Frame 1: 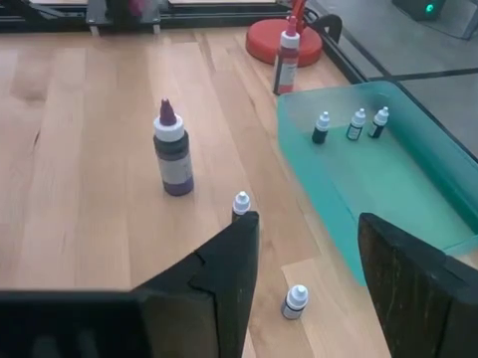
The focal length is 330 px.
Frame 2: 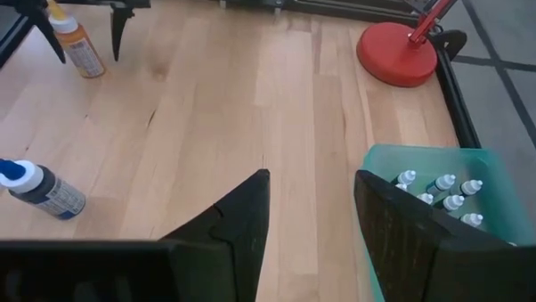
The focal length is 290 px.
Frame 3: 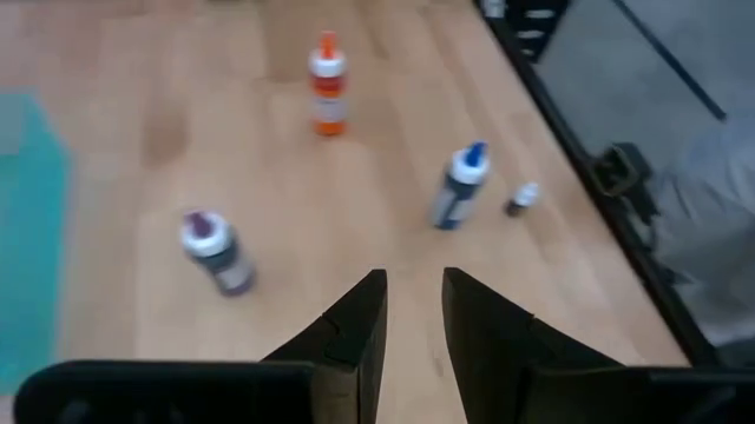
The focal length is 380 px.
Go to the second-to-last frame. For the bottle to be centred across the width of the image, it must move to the right.
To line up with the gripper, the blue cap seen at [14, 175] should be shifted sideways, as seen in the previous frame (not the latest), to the right.
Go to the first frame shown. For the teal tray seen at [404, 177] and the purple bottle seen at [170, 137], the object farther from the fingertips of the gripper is the teal tray.
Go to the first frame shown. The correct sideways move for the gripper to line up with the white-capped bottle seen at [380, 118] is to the right.
